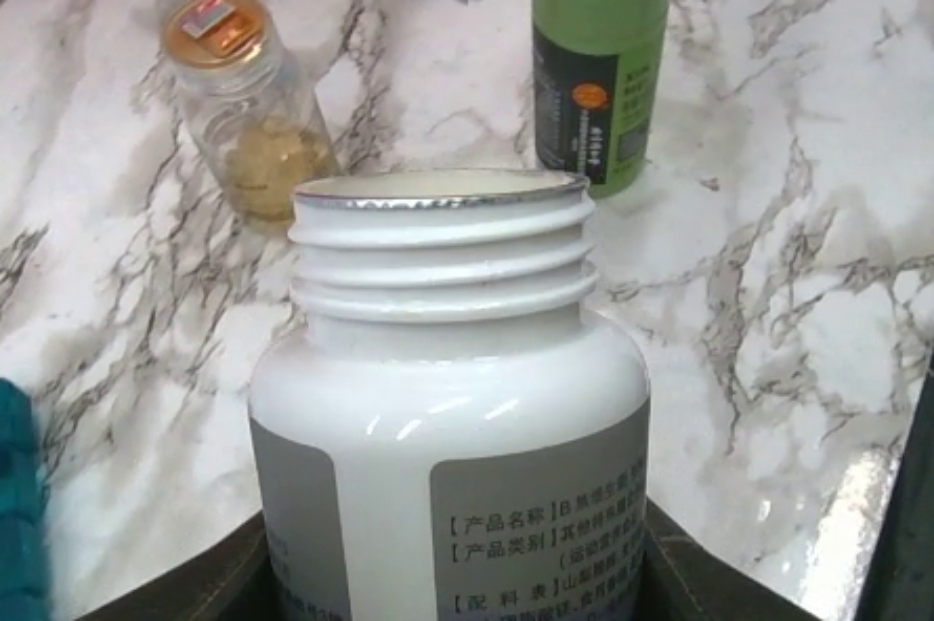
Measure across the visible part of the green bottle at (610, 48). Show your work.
Physical size ≈ 4.6 cm
Opposite edges: (534, 48), (662, 48)
Apparent size = 662 − 534 = 128 px
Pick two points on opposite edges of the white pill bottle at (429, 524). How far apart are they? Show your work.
Physical size ≈ 4.4 cm
Opposite edges: (267, 524), (641, 524)
Apparent size = 641 − 267 = 374 px
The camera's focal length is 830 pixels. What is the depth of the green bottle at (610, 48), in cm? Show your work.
Depth = focal length × physical size ÷ apparent size = 830 × 4.6 ÷ 128 = 29.8 cm
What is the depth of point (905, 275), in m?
0.342
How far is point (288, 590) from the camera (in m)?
0.098
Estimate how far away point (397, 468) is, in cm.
8.3
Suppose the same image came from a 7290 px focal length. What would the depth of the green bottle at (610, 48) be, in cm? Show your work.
Depth = focal length × physical size ÷ apparent size = 7290 × 4.6 ÷ 128 = 262.0 cm
